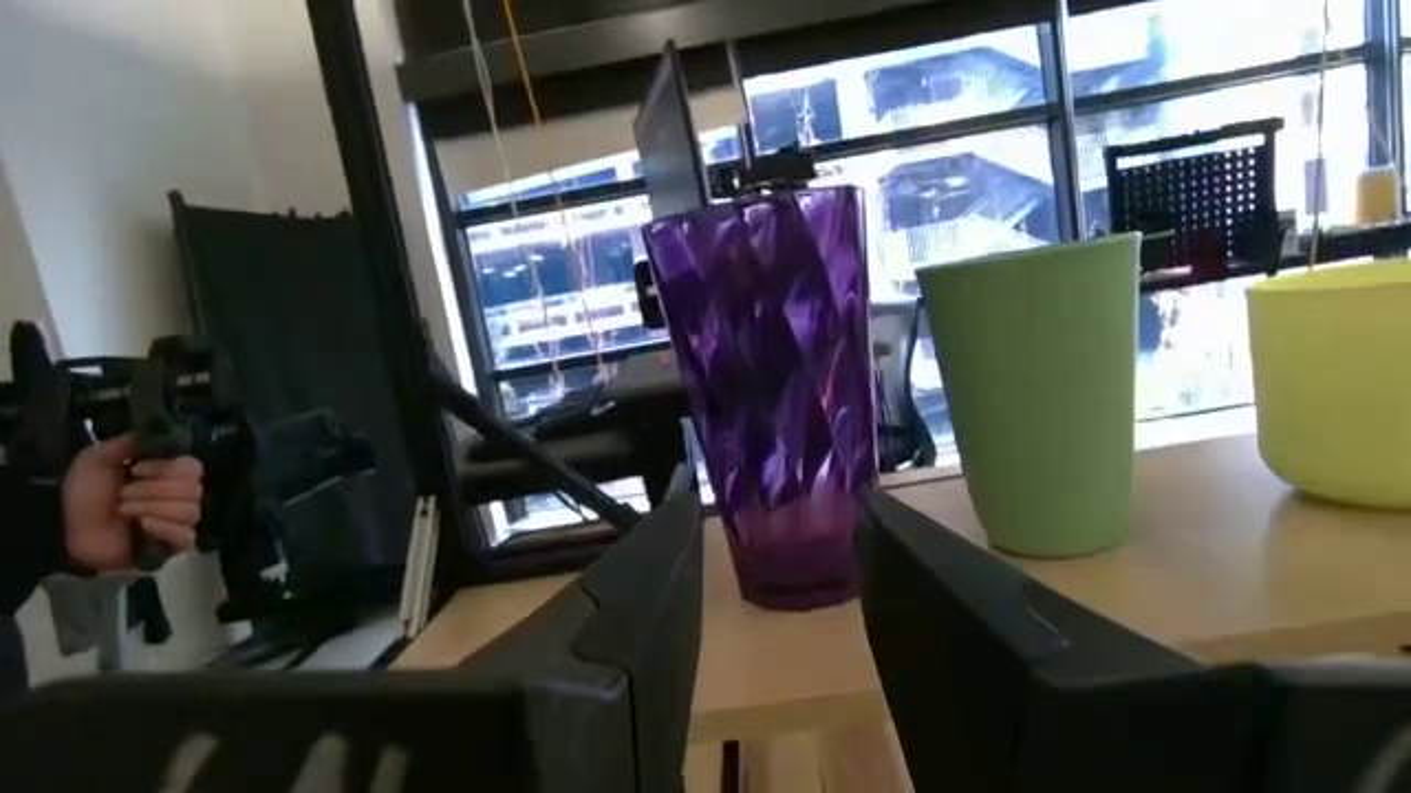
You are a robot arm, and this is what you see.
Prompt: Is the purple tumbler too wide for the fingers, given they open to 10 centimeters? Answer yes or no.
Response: no

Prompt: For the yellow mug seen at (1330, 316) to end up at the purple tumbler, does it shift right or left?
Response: left

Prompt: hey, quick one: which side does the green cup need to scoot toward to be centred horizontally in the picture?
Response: left

